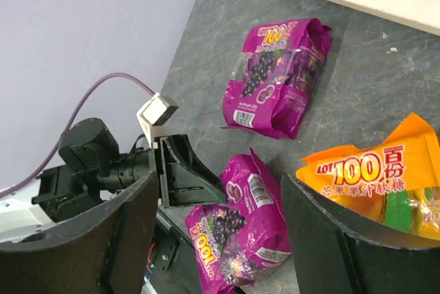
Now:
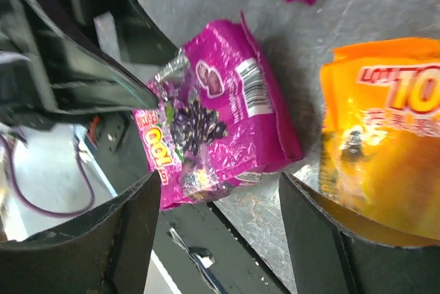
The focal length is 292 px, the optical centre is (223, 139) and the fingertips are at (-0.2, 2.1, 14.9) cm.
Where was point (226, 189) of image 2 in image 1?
[254, 272]
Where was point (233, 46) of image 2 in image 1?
[245, 167]
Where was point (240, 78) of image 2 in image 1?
[249, 185]
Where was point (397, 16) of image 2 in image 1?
[343, 137]
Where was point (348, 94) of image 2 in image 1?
[312, 181]
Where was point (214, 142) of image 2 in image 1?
[240, 231]
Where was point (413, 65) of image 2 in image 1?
[341, 159]
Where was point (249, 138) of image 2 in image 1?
[260, 220]
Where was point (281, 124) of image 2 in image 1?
[280, 210]
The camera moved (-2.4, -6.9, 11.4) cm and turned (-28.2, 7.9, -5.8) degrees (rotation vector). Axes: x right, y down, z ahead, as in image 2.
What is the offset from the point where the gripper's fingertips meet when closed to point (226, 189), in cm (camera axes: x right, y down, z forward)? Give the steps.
Same point in image 1: (254, 272)
Lens distortion: small
Corrected for the turn = (254, 272) rotated by (28.2, -7.9, 5.8) degrees = (207, 120)
Parallax in y = 120 - 189 = -69 px
Pixels from centre = 120 - 139 = -19 px
Depth = (focal length * move down - pixels from centre * move ahead) / parallax = (292 * (-6.9) - (-19) * 11.4) / (-69) = (-2014.8 - (-216.6)) / (-69) = -1798.2 / (-69) = 26.1 cm
Right of the camera = (x - centre x) * depth / focal length = (226 - 223) * 26.1 / 292 = 0.3 cm
Down from the camera = (y - centre y) * depth / focal length = (189 - 139) * 26.1 / 292 = 4.5 cm
From the fingertips = (right, down, depth) - fingertips = (0.3, 4.5, 26.1) - (-0.2, 2.1, 14.9) = (0.5, 2.4, 11.2) cm
Would closing now pinch that exact spot? no
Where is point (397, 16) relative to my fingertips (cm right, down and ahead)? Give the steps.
Same point in image 1: (343, 137)
Lens distortion: small
Corrected for the turn = (343, 137) rotated by (28.2, -7.9, 5.8) degrees = (316, -4)
Parallax in x = 316 - 397 = -81 px
Pixels from centre = 316 - 223 = 93 px
Depth = (focal length * move right - pixels from centre * move ahead) / parallax = (292 * (-2.4) - 93 * 11.4) / (-81) = (-700.8 - 1060.2) / (-81) = -1761 / (-81) = 21.7 cm
Right of the camera ≈ 13.1 cm
Down from the camera ≈ -9.3 cm
From the fingertips = (right, down, depth) - fingertips = (13.1, -9.3, 21.7) - (-0.2, 2.1, 14.9) = (13.3, -11.4, 6.8) cm
Would closing now pinch that exact spot? no
